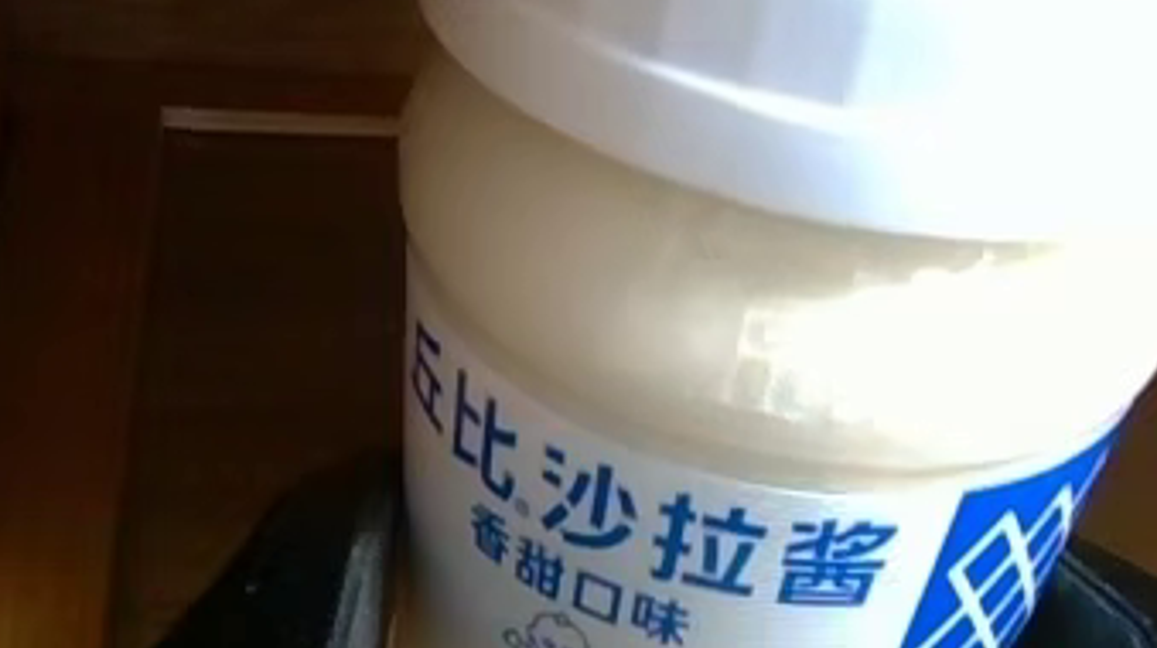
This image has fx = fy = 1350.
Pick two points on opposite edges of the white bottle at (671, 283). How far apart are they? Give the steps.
Actual size ≈ 4.6 cm
Edges: (403, 182), (1108, 449)
Size in pixels = √((1108 - 403)² + (449 - 182)²) = 754 px
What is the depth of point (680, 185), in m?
0.068
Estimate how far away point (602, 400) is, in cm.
7.5
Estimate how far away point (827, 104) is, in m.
0.062
